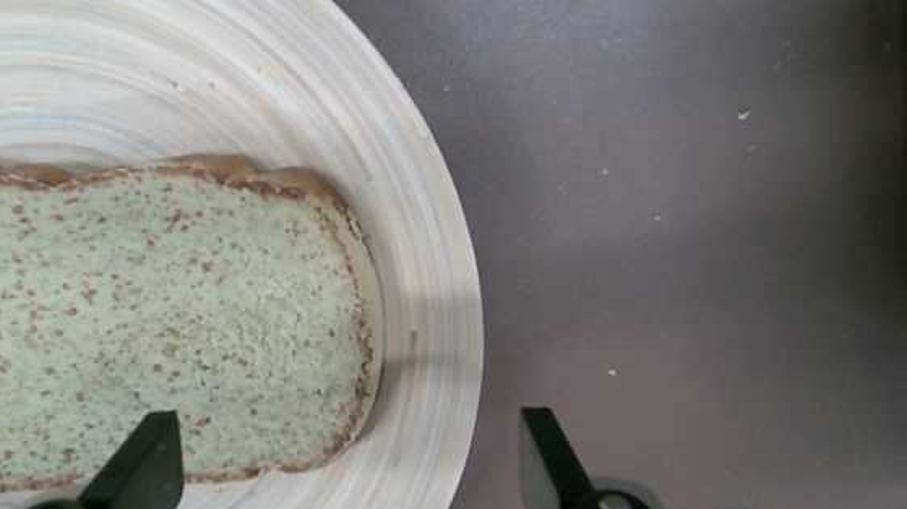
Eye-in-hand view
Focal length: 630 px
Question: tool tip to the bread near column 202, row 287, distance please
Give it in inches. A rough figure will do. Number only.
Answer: 3

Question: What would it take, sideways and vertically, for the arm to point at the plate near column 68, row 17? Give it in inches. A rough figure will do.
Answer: left 3, up 4

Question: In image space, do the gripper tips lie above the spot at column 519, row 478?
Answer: yes

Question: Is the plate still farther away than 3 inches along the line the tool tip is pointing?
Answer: no

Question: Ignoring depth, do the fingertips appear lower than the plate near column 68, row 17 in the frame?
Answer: yes

